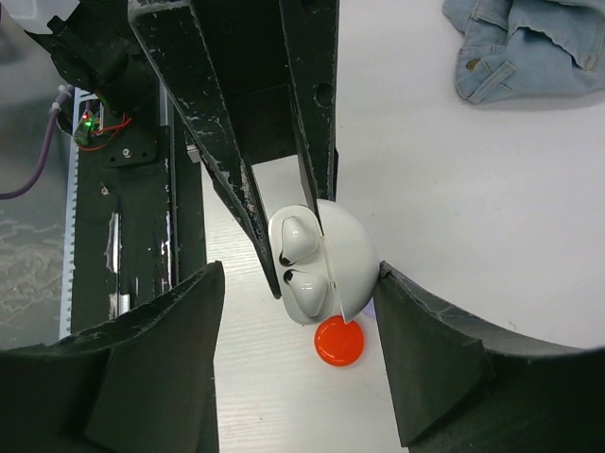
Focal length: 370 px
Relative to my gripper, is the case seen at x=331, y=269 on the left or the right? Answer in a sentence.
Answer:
To grasp the case seen at x=331, y=269, the jaws have to slide right.
